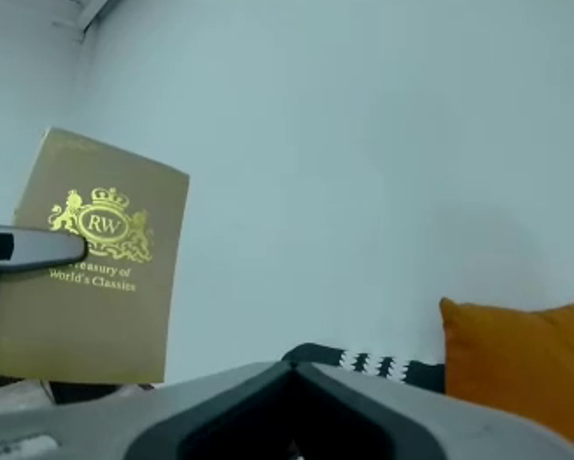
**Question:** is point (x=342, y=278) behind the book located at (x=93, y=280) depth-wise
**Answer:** Yes

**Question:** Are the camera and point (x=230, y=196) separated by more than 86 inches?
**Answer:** No

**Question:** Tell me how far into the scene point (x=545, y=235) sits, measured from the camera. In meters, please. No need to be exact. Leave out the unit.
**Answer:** 0.43

